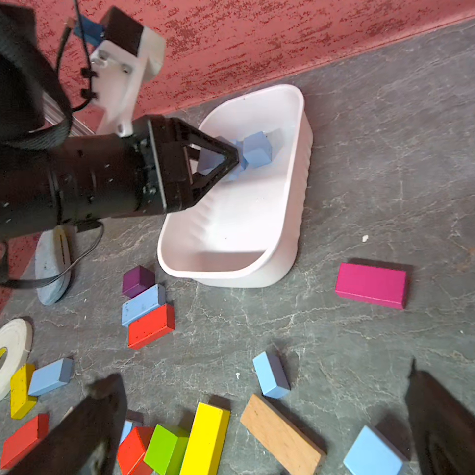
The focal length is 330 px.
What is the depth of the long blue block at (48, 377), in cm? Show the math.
True span ≈ 6.5 cm
Edge pixels: (29, 386), (72, 368)
Apparent span = √((72 - 29)² + (386 - 368)²) = 47 px
Distance from the camera = focal length · true span / apparent span = 330 · 6.5 / 47 = 45.6 cm
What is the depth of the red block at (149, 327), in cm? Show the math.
True span ≈ 6.5 cm
Edge pixels: (128, 339), (174, 314)
Apparent span = √((174 - 128)² + (339 - 314)²) = 52 px
Distance from the camera = focal length · true span / apparent span = 330 · 6.5 / 52 = 41.2 cm
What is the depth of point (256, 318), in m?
0.353
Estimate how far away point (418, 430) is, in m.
0.090
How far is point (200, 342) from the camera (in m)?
0.372
